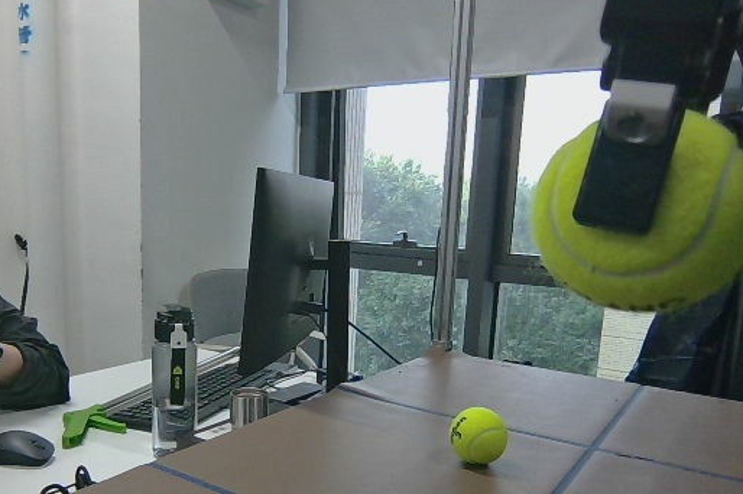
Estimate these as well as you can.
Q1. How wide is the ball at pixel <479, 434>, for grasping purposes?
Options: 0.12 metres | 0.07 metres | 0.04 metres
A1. 0.07 metres

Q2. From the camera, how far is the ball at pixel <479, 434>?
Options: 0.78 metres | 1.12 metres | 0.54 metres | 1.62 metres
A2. 0.78 metres

